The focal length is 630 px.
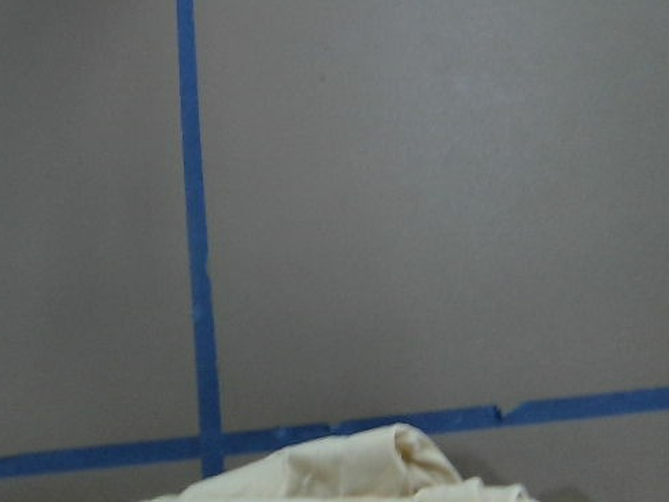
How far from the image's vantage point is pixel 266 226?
0.32 m

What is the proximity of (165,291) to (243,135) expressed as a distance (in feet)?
0.30

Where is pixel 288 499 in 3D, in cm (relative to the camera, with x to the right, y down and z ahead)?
(-1.9, 10.2, 26.2)

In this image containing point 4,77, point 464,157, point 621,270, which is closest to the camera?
point 621,270

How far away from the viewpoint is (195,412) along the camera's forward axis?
286 mm

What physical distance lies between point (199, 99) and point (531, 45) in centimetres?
18.3

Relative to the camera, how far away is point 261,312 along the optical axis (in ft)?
0.99

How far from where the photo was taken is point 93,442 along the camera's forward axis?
28.2 cm

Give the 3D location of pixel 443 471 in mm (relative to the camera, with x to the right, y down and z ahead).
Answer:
(44, 89, 263)

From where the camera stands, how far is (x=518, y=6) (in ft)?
1.17

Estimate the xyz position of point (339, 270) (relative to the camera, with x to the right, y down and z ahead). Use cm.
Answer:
(0.2, 1.0, 30.8)

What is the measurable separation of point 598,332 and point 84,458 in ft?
0.78

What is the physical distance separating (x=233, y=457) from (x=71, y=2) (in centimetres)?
27.9

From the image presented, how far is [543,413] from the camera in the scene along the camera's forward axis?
28.4 centimetres

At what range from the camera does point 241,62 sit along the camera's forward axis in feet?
1.15

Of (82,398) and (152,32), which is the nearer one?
(82,398)

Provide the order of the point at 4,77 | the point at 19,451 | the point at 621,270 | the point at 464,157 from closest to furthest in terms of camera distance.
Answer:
the point at 19,451 < the point at 621,270 < the point at 464,157 < the point at 4,77

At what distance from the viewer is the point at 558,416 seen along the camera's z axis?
0.28m

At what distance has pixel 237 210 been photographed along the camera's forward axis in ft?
1.05

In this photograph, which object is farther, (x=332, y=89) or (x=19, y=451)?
(x=332, y=89)

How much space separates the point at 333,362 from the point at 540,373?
9.2cm

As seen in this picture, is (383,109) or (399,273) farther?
(383,109)

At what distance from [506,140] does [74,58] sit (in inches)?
9.62
